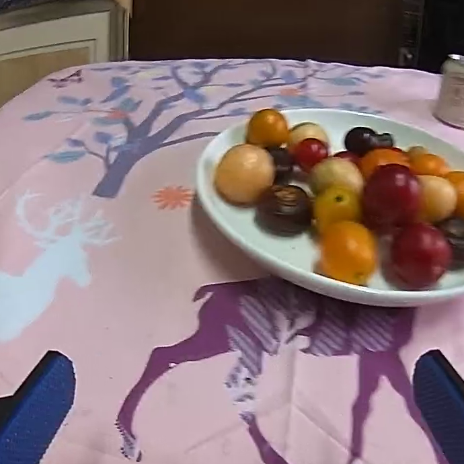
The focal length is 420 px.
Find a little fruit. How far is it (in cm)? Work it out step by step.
Pixel: (247, 169)
Opposite edges: (222, 196), (265, 150)
Size in pixels = √((265 - 222)² + (196 - 150)²) = 63 px
True size ≈ 4.7 cm
Distance = focal length · true size / size in pixels = 420 · 4.7 / 63 = 31.3 cm
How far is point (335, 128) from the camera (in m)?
0.397
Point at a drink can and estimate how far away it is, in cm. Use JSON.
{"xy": [463, 90], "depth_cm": 45.3}
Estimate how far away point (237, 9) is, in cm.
107.6
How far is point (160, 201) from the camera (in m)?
0.330
